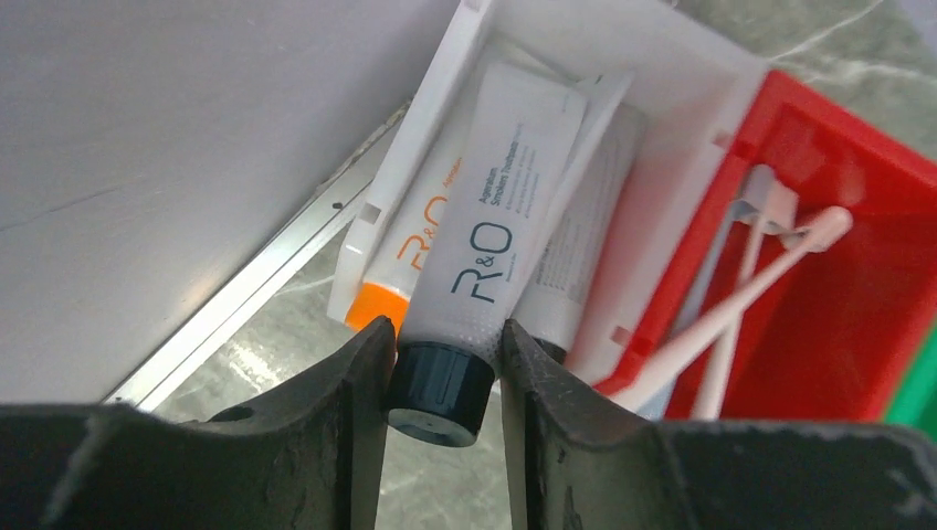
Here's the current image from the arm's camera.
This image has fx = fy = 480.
- the tube at (532,109) width across: 0.030 m
- which nearer the red plastic bin or the tube at (532,109): the tube
